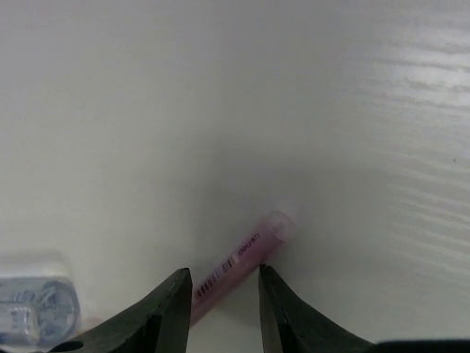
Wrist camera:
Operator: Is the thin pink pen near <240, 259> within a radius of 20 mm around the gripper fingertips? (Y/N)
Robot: Y
